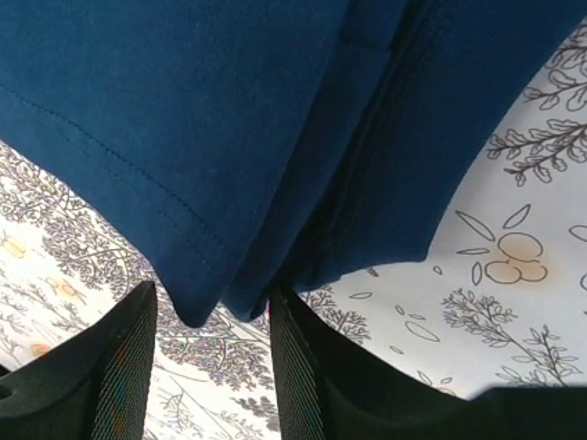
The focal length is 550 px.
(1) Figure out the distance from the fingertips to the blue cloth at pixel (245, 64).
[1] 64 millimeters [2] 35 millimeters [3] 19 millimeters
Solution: 1
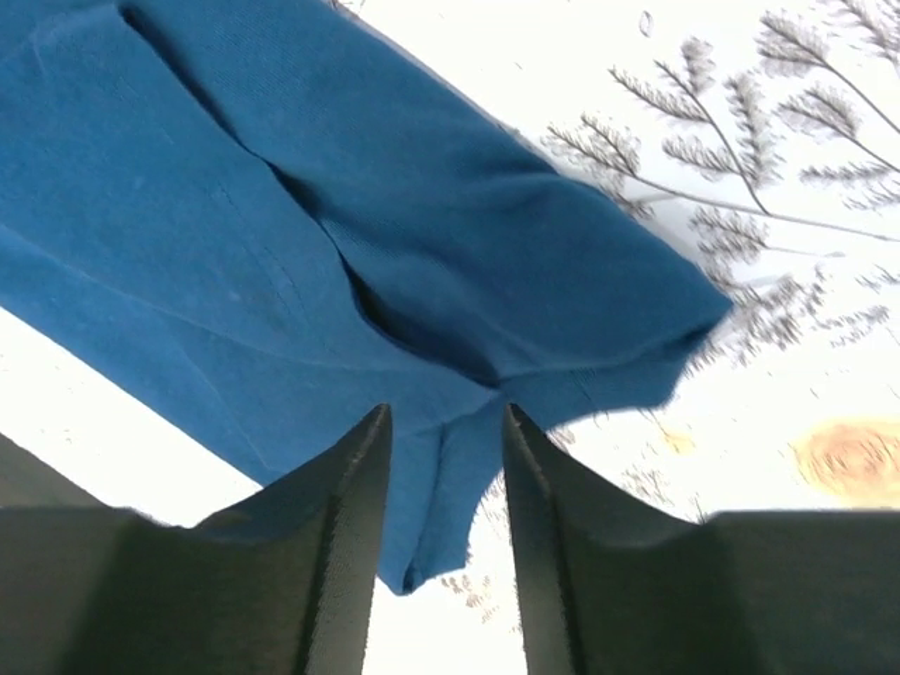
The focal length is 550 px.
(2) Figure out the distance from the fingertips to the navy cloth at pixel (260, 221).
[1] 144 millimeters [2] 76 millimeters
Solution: 2
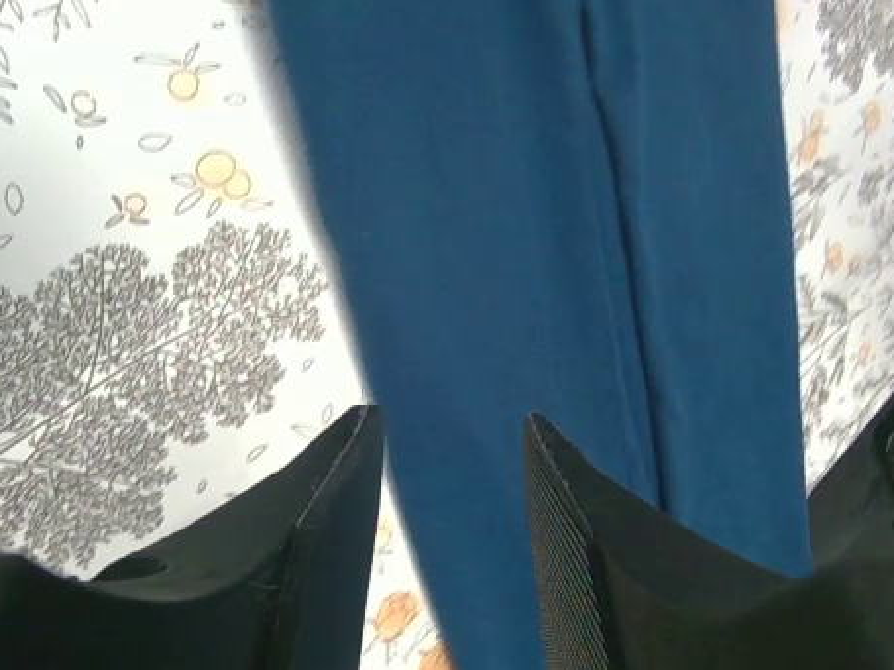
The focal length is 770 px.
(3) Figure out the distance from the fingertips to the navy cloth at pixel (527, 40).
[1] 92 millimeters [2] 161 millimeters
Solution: 2
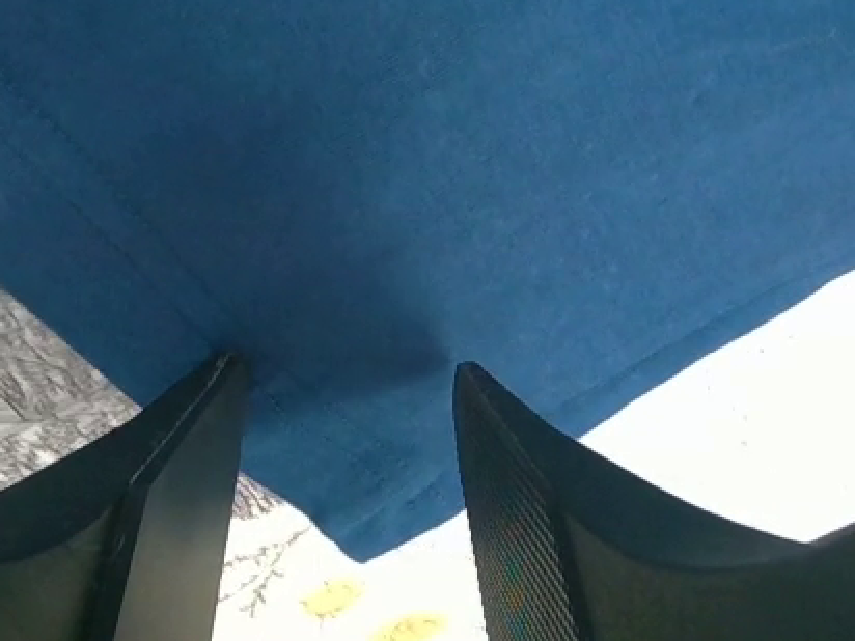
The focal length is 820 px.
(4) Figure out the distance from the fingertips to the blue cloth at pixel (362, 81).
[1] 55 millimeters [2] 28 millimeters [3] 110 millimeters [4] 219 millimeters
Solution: 1
